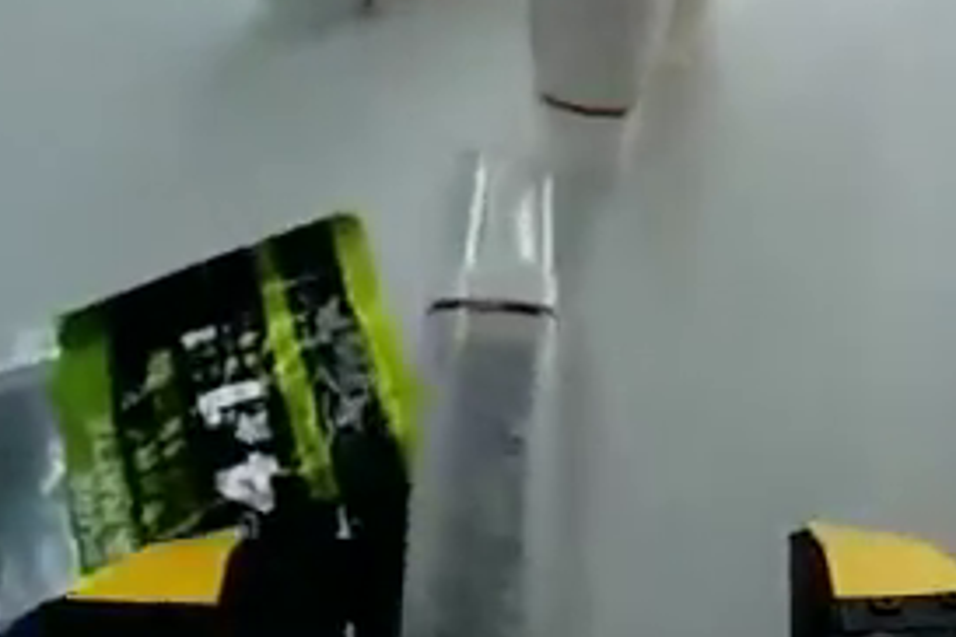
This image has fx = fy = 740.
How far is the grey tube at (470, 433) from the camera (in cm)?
14.5
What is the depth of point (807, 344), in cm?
17.5
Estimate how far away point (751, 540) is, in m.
0.152
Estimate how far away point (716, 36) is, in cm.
22.8
